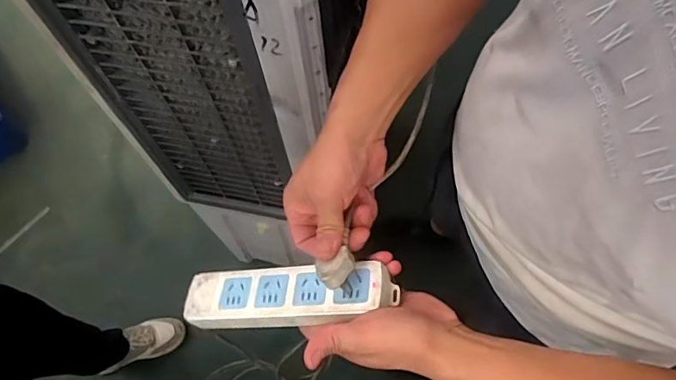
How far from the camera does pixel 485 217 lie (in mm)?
425

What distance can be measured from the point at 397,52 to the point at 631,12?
0.714 feet

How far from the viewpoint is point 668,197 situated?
240mm

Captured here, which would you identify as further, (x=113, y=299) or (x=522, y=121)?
(x=113, y=299)

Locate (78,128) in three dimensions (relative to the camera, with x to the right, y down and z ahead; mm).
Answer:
(-976, -231, 1838)

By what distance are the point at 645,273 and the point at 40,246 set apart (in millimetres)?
1872

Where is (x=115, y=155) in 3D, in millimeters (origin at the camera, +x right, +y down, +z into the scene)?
(-842, -131, 1850)

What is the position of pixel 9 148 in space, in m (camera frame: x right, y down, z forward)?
(-1.214, -0.153, 1.797)

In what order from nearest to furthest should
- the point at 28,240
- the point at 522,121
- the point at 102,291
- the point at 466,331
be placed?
the point at 522,121 → the point at 466,331 → the point at 102,291 → the point at 28,240

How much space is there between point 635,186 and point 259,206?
0.789 m

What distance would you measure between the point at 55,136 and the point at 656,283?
2015 millimetres

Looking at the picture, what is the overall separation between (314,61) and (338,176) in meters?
0.220

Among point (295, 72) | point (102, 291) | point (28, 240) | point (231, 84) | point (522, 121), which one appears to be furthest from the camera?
point (28, 240)

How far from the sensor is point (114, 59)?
25.42 inches

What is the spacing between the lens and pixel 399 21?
0.422 metres

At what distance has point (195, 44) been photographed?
1.925 feet

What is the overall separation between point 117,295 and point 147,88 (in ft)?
2.965

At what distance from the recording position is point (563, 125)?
306mm

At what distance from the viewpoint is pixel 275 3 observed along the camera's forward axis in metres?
0.481

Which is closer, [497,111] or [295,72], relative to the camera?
[497,111]

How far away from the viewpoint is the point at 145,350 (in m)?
1.386

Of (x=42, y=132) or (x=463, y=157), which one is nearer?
(x=463, y=157)

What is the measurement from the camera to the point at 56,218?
179.6 cm
